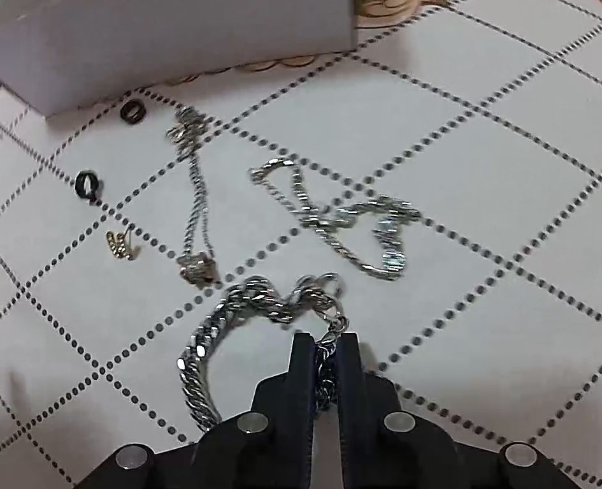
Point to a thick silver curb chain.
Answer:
(225, 322)

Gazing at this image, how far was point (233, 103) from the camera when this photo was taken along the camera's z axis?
16.3 centimetres

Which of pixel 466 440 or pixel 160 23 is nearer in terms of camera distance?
pixel 466 440

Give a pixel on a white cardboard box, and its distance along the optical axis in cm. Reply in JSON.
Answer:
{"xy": [200, 3], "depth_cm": 12.9}

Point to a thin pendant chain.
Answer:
[197, 194]

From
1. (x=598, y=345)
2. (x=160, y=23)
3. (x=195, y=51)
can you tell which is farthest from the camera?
(x=195, y=51)

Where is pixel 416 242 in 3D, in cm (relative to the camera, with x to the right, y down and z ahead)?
(4.0, -0.1, 13.4)

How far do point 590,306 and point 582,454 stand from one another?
0.06 m

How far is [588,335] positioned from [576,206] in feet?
0.17

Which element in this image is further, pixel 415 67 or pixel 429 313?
pixel 415 67

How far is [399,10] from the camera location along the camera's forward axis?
0.546 feet

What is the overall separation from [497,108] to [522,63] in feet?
0.11

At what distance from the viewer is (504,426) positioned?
112mm

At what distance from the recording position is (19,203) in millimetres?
170

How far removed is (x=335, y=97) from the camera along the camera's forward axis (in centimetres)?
15.6

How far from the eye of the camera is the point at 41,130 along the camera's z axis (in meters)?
0.18

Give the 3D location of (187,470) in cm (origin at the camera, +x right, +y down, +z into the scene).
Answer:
(-2.2, 4.3, 6.4)

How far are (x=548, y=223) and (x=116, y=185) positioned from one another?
0.18 metres

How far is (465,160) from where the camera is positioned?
0.459 feet

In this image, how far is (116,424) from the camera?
13.2 cm
